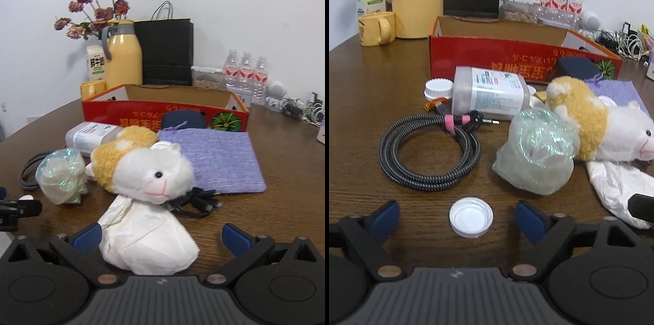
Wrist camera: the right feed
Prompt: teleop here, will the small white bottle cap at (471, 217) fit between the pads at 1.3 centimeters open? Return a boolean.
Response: False

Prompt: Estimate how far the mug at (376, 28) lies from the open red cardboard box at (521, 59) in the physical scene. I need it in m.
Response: 0.368 meters

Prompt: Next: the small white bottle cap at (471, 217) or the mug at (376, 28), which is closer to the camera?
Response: The small white bottle cap

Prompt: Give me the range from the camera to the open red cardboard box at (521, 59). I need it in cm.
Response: 30.9 centimeters

